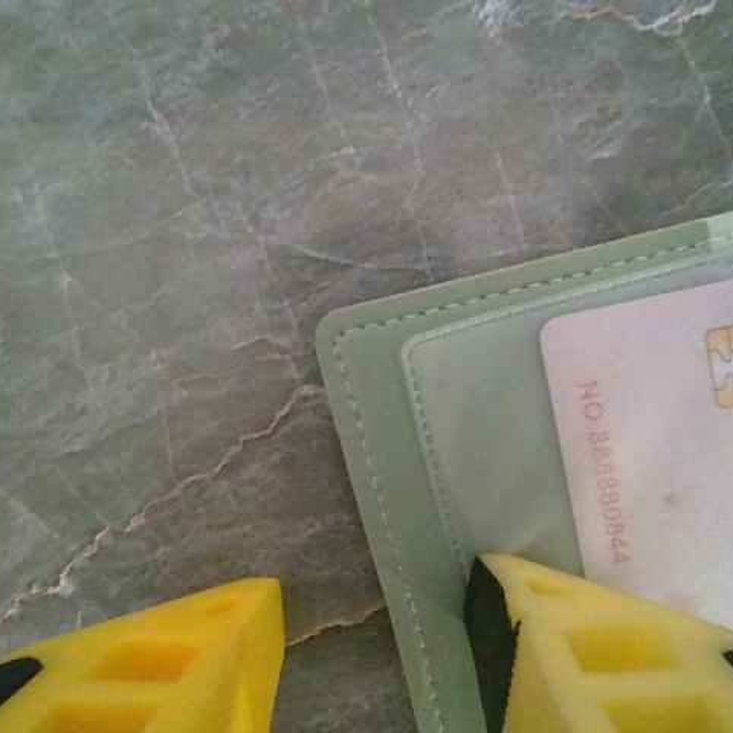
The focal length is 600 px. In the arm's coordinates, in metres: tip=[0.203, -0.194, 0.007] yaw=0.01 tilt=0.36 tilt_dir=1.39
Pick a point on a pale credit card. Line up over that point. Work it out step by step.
Pale credit card: at (698, 460)
Spot straight below the gripper: (377, 590)
Offset right in the picture ~ 0.046 m
Offset up in the picture ~ 0.022 m
Picture right, in the arm's axes = (cos(yaw), sin(yaw)) = (cos(0.01), sin(0.01)) = (1.000, 0.010)
Picture up, in the arm's axes = (-sin(yaw), cos(yaw)) = (-0.010, 1.000)
Move = offset right * picture right + offset up * picture up = 0.046 * (1.000, 0.010) + 0.022 * (-0.010, 1.000) = (0.046, 0.022) m
New position = tip + move = (0.203, -0.194) + (0.046, 0.022) = (0.249, -0.172) m
Distance to move = sqrt(0.046**2 + 0.022**2) = 0.051 m
Lined up already (within 0.02 m)? 0.051 >= 0.02, so no
